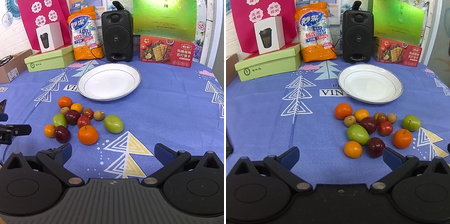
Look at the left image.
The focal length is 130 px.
Prompt: Teleop here, how wide is the green fruit at (114, 123) so I can set the jaws (cm)?
Response: 4 cm.

